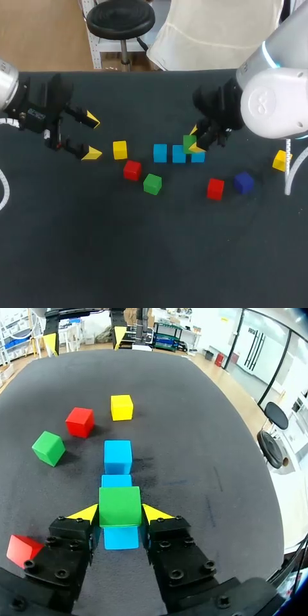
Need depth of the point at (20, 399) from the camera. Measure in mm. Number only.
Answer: 191
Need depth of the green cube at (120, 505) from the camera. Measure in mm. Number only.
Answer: 93
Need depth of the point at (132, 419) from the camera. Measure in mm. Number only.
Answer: 223
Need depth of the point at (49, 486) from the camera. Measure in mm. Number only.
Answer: 137
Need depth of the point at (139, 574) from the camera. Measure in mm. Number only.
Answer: 118
